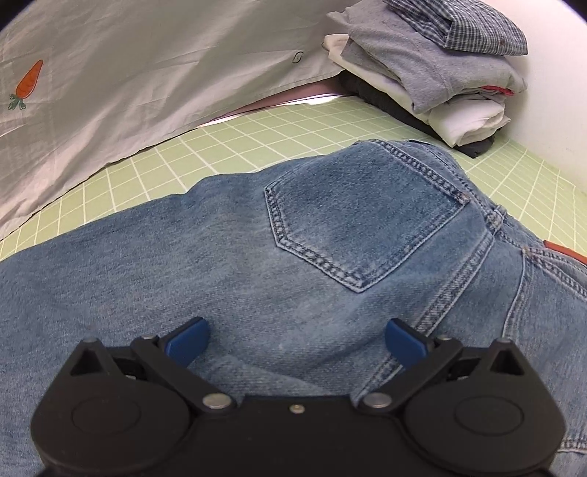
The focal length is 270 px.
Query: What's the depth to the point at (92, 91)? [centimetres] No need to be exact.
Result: The point at (92, 91) sits about 23 centimetres away.
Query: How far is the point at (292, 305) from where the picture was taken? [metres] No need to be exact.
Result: The depth is 0.16 metres.
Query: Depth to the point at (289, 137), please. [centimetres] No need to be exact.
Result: I'd say 35 centimetres.
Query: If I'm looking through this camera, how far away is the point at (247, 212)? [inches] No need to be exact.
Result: I'd estimate 9 inches.
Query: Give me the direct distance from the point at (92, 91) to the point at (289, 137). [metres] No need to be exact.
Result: Looks like 0.29 metres.
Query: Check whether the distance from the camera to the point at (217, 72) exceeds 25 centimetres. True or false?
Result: true
